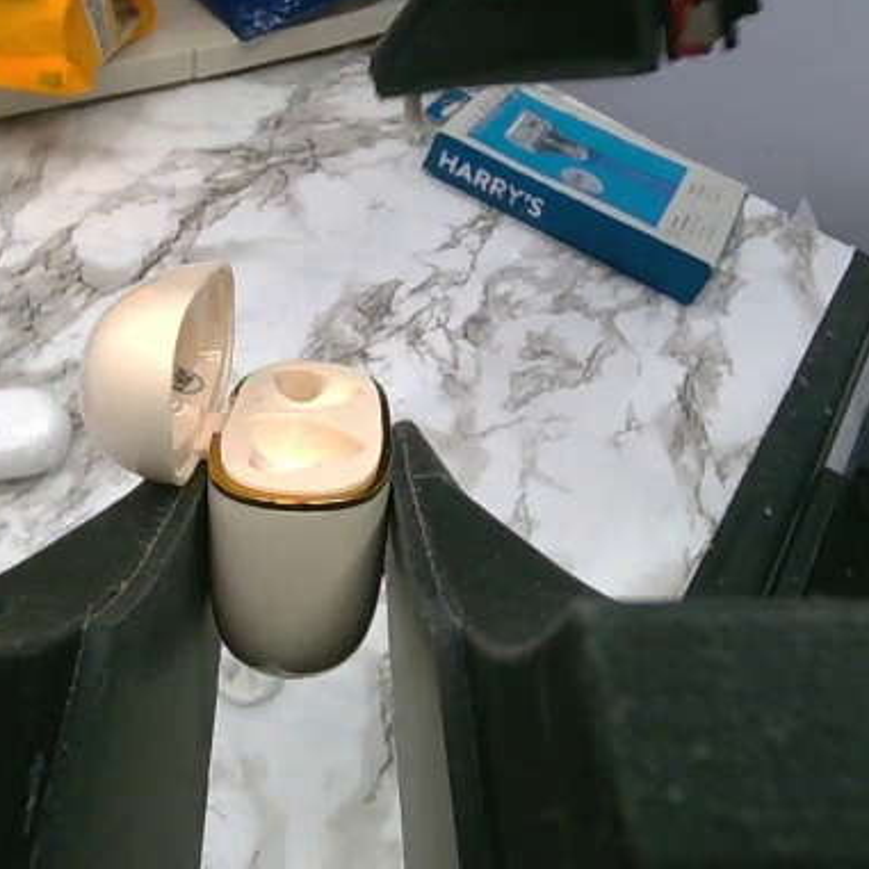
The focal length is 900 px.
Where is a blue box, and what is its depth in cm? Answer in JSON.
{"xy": [651, 213], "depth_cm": 55.4}
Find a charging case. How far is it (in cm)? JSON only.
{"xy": [297, 445], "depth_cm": 11.2}
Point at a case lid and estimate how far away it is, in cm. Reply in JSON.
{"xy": [160, 350], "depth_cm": 10.2}
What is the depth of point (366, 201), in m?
0.555
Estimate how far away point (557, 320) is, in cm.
51.3
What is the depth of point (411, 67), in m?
0.250
